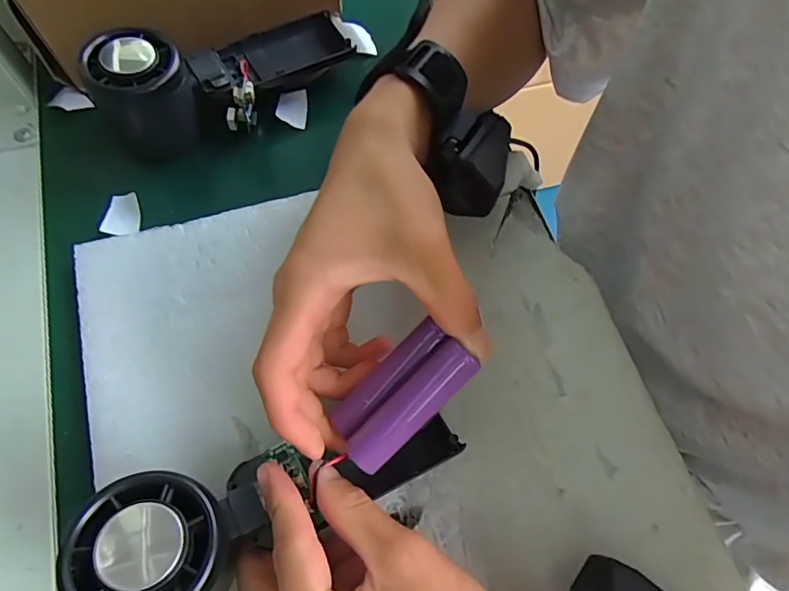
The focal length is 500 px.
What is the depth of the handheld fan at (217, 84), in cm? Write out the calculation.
Edges: (81, 75), (355, 52)
Physical span ≈ 17.3 cm
Span in pixels = √((355 − 81)² + (75 − 52)²) = 275 px
Depth = focal length × physical span / span in pixels = 500 × 17.3 / 275 = 31.5 cm
